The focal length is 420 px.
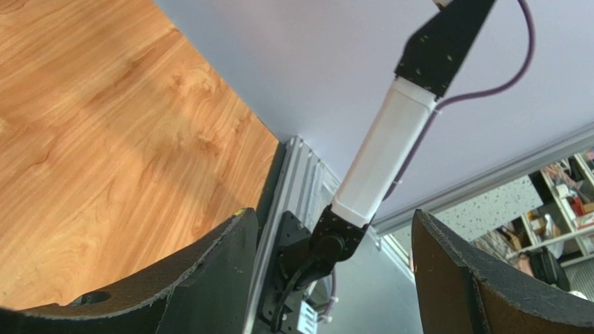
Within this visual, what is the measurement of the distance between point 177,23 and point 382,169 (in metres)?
0.447

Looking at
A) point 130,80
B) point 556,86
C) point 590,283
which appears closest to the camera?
point 130,80

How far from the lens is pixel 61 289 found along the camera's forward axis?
0.380 metres

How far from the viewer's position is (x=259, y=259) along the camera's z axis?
606mm

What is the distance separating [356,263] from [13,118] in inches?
23.82

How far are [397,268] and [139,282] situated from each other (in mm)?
951

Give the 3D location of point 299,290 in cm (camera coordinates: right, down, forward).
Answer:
(0.5, 17.9, 61.1)

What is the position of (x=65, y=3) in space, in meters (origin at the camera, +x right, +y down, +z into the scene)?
(-0.275, -0.196, 0.527)

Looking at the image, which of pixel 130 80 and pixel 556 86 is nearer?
pixel 130 80

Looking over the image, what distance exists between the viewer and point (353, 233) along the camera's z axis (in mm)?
534

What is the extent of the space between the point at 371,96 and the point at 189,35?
33.5cm

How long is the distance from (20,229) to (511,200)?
9.124 feet

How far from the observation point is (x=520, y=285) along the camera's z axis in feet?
0.263

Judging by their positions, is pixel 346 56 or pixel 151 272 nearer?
pixel 151 272

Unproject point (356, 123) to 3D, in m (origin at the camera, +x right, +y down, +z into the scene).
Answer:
(0.117, -0.085, 0.815)

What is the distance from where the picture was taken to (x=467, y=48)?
1.351ft

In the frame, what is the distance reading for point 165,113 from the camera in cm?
58.4

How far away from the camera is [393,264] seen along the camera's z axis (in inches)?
38.02

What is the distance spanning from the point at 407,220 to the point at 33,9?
0.769m

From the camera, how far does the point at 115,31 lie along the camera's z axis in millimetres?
576

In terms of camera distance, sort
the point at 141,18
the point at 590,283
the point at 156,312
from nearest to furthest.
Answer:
the point at 156,312, the point at 141,18, the point at 590,283

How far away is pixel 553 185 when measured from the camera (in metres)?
4.024
